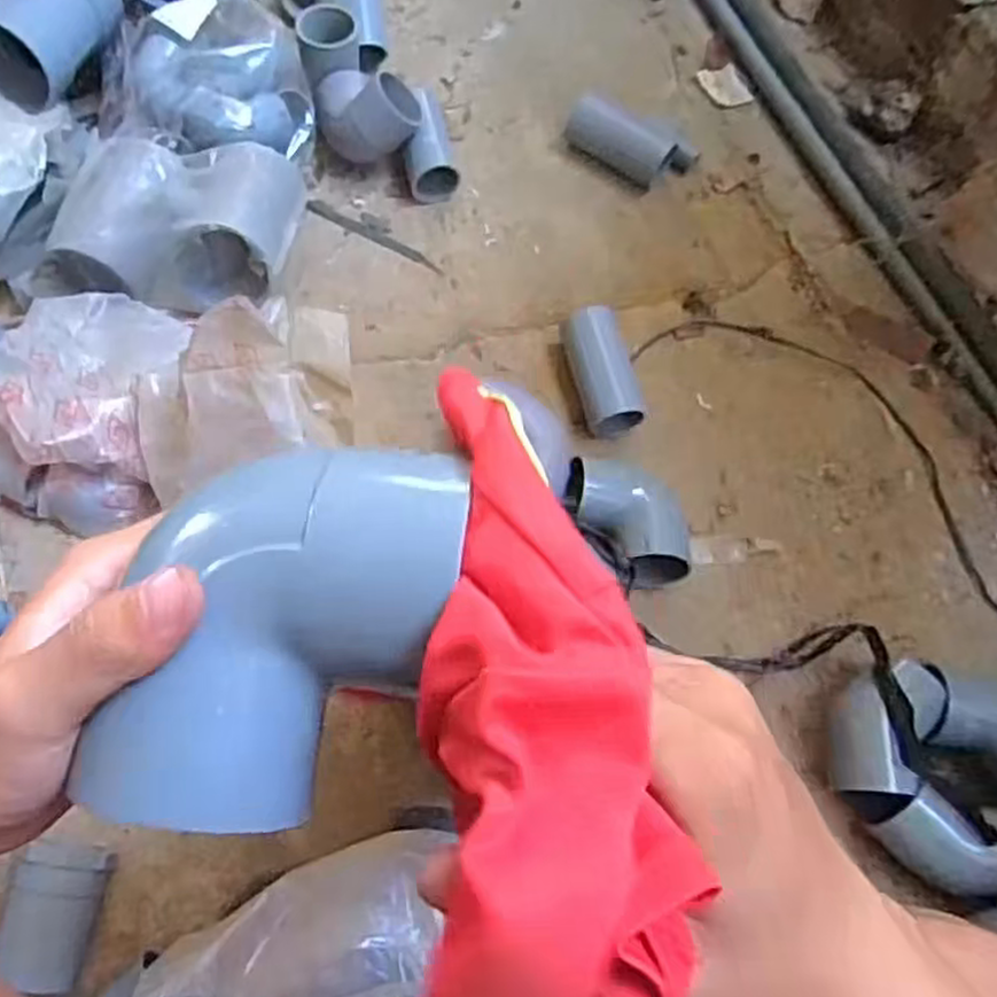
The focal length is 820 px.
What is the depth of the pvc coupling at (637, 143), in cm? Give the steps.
Opposite edges: (570, 111), (685, 173)
True size ~ 14.6 cm
Size in pixels = sqrt((685 - 570)**2 + (173 - 111)**2) = 131 px
Distance from the camera = focal length * true size / size in pixels = 820 * 14.6 / 131 = 91.4 cm
